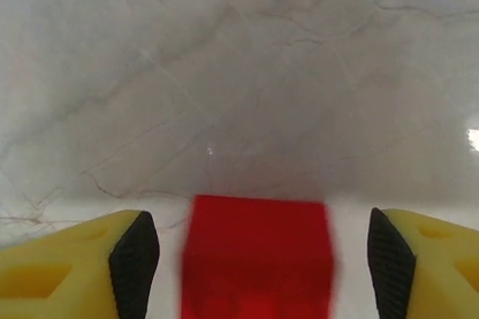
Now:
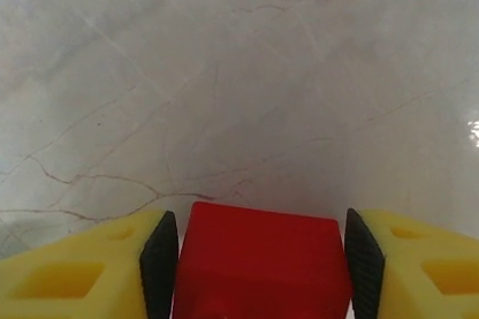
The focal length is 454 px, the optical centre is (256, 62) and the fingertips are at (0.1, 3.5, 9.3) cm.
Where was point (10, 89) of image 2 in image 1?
[70, 112]
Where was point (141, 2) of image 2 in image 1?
[192, 36]
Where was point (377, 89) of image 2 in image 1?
[401, 113]
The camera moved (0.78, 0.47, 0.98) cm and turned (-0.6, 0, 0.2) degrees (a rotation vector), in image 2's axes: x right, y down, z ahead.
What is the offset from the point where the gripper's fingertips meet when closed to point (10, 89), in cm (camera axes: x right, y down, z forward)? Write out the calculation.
In image 1: (70, 112)
Lens distortion: small
Without the rotation = (70, 112) rotated by (0.6, 0, -0.2) degrees = (70, 108)
Parallax in x = 70 - 10 = 60 px
Pixels from centre = 70 - 256 = -186 px
Depth = (focal length * move right - pixels from centre * move ahead) / parallax = (454 * 0.78 - (-186) * 0.98) / 60 = (354.12 - (-182.28)) / 60 = 536.4 / 60 = 8.9 cm
Right of the camera = (x - centre x) * depth / focal length = (10 - 256) * 8.9 / 454 = -4.8 cm
Down from the camera = (y - centre y) * depth / focal length = (89 - 62) * 8.9 / 454 = 0.5 cm
Offset = (right, down, depth) - fingertips = (-4.8, 0.5, 8.9) - (0.1, 3.5, 9.3) = (-4.9, -3.0, -0.4) cm
Between the fingers? no
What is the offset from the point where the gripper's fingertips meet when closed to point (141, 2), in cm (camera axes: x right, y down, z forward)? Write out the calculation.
In image 1: (192, 36)
Lens distortion: small
Without the rotation = (192, 36) rotated by (0.6, 0, -0.2) degrees = (192, 31)
Parallax in x = 192 - 141 = 51 px
Pixels from centre = 192 - 256 = -64 px
Depth = (focal length * move right - pixels from centre * move ahead) / parallax = (454 * 0.78 - (-64) * 0.98) / 51 = (354.12 - (-62.72)) / 51 = 416.84 / 51 = 8.2 cm
Right of the camera = (x - centre x) * depth / focal length = (141 - 256) * 8.2 / 454 = -2.1 cm
Down from the camera = (y - centre y) * depth / focal length = (2 - 62) * 8.2 / 454 = -1.1 cm
Offset = (right, down, depth) - fingertips = (-2.1, -1.1, 8.2) - (0.1, 3.5, 9.3) = (-2.2, -4.6, -1.1) cm
Between the fingers? no
